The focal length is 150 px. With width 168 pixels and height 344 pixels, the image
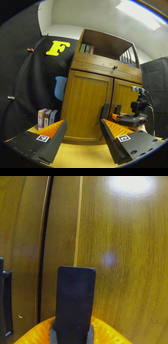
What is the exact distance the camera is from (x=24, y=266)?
0.146 meters

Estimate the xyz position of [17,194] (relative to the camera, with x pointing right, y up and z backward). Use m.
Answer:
(-0.079, 0.090, -0.146)

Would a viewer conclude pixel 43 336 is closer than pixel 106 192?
Yes

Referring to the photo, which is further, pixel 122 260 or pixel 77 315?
pixel 122 260

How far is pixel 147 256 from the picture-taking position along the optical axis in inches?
5.30

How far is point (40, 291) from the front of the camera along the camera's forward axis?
0.475 ft

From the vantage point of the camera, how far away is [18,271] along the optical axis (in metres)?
0.146

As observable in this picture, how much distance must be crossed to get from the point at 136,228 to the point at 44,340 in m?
0.140

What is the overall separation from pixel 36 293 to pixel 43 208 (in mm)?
104

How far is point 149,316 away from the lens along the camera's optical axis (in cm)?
13.4

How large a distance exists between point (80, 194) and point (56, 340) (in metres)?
0.156

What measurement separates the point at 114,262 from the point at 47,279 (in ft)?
0.225

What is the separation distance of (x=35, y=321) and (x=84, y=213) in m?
0.144

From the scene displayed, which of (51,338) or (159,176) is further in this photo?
(159,176)

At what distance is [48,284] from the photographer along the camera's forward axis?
142mm

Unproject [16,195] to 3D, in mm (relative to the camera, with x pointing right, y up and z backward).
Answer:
(-81, 88, -146)

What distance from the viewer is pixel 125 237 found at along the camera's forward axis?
136mm

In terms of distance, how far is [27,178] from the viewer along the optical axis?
0.143 meters

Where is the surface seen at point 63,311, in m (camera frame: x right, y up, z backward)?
(-0.015, -0.045, -0.106)

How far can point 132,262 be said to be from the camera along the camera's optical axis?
0.446 feet
